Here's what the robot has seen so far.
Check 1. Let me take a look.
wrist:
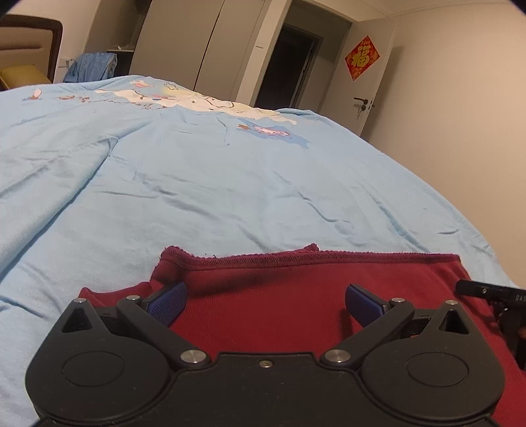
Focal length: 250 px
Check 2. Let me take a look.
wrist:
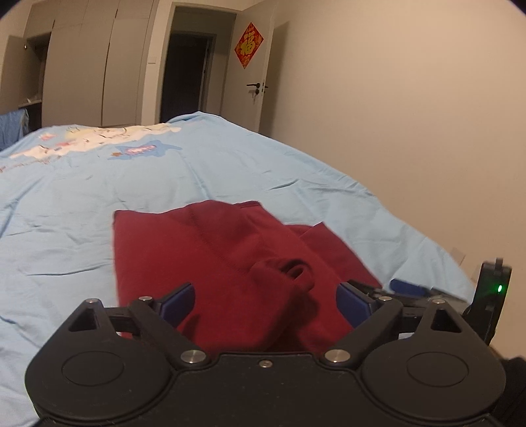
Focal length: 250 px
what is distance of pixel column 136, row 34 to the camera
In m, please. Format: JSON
{"value_m": 1.831}

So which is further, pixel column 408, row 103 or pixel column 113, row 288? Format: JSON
{"value": "pixel column 408, row 103"}

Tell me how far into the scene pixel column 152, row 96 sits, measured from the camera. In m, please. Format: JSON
{"value_m": 2.329}

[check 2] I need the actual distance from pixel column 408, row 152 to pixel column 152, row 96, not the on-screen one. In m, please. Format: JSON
{"value_m": 2.635}

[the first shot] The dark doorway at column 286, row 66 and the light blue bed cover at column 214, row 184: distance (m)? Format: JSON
{"value_m": 4.462}

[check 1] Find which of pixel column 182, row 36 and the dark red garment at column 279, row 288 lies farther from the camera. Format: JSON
{"value": "pixel column 182, row 36"}

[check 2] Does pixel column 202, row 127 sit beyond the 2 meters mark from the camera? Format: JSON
{"value": false}

